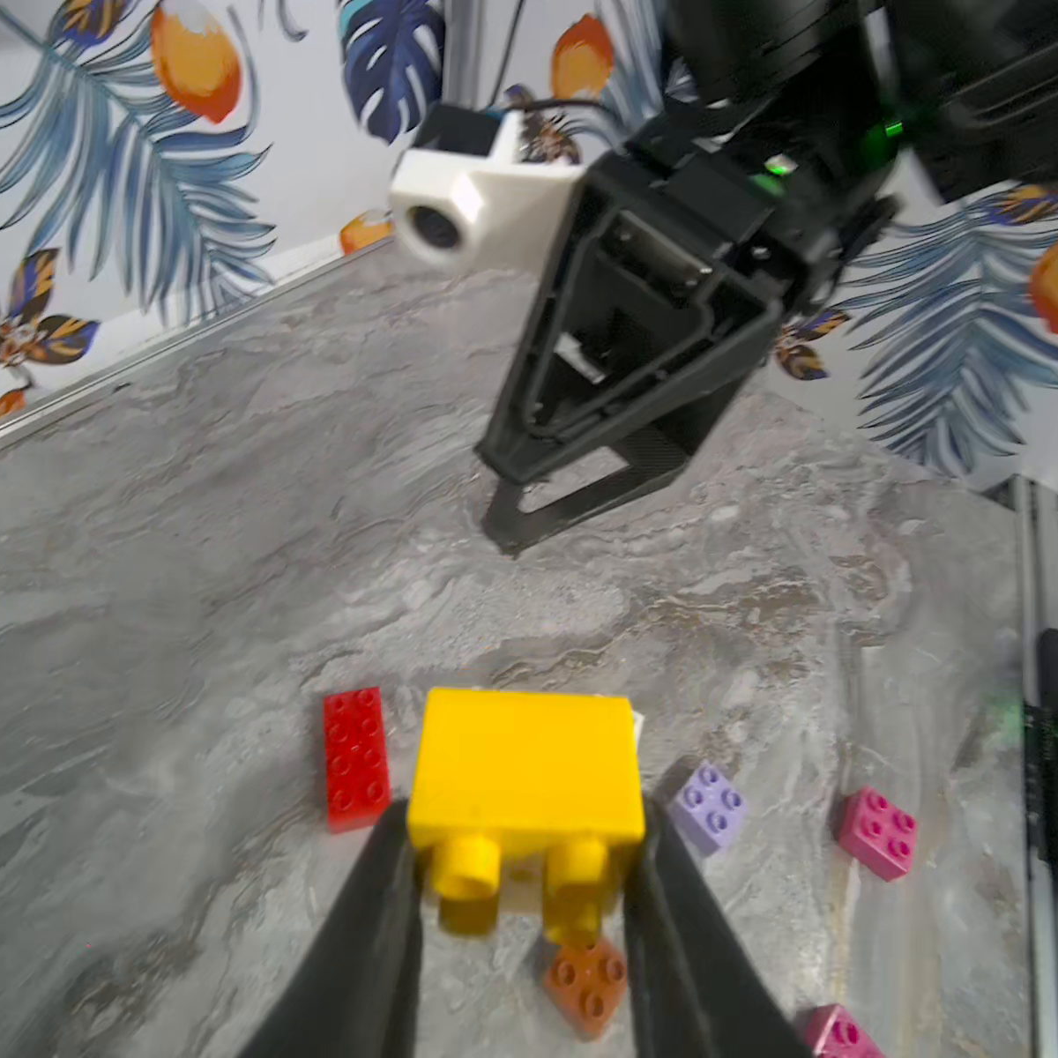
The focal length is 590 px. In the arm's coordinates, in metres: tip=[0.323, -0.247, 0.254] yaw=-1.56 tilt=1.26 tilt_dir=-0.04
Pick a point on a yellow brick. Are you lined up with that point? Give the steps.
Yellow brick: pixel (525, 778)
Where the gripper would land if lowered straight down: (529, 836)
Offset right in the image ≈ -0.003 m
Offset up in the image ≈ 0.002 m
Image right, in the arm's axes = (cos(yaw), sin(yaw)) = (cos(-1.56), sin(-1.56)) = (0.011, -1.000)
Image up, in the arm's axes = (-sin(yaw), cos(yaw)) = (1.000, 0.011)
Move = offset right * image right + offset up * image up = -0.003 * (0.011, -1.000) + 0.002 * (1.000, 0.011) = (0.002, 0.003) m
Goal = tip + move = (0.323, -0.247) + (0.002, 0.003) = (0.325, -0.244) m
Distance to move = sqrt(0.002^2 + 0.003^2) = 0.004 m
Lined up (within 0.02 m)? 0.004 < 0.02, so yes
